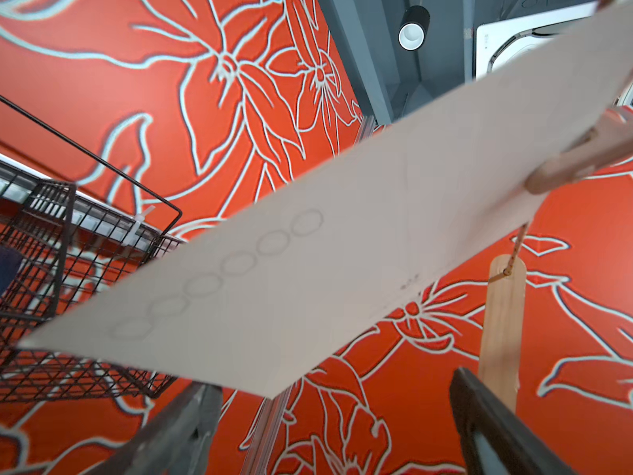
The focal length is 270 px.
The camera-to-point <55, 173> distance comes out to 28.1 cm.
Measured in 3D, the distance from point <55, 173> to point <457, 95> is 36.8 cm.
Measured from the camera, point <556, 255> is 45.3 cm away.
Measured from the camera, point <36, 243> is 26.0 cm away.
